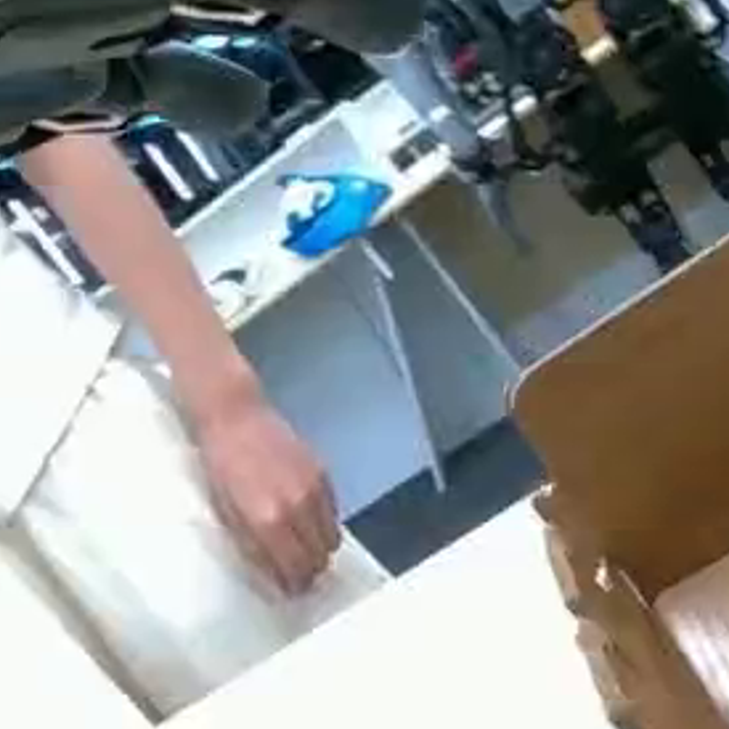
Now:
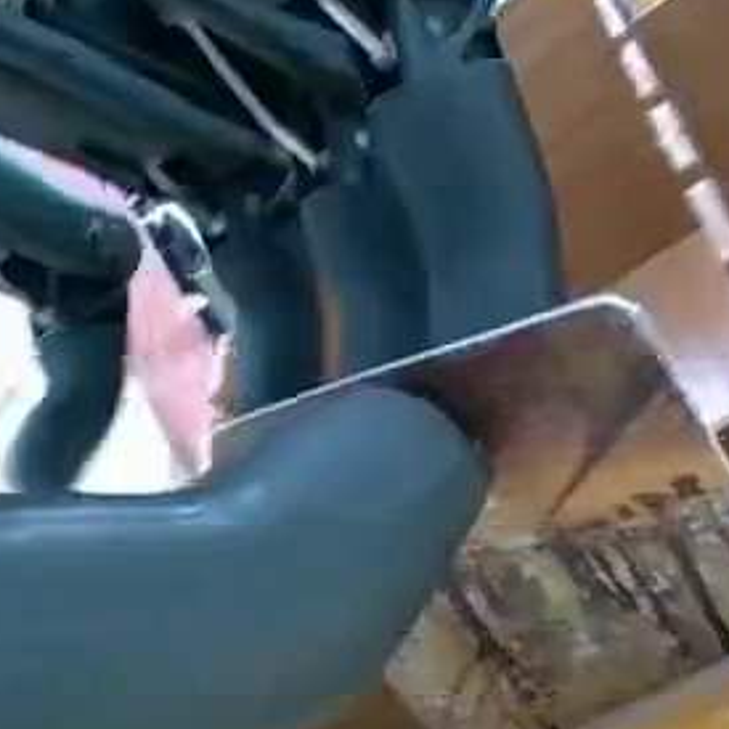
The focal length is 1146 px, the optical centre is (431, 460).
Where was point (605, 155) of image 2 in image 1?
out of view
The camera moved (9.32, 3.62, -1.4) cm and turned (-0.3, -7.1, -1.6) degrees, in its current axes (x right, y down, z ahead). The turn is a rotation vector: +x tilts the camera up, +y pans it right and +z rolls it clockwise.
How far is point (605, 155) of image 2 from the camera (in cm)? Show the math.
In image 1: out of view, so can't triangulate
Estimated depth ~ 23.4 cm
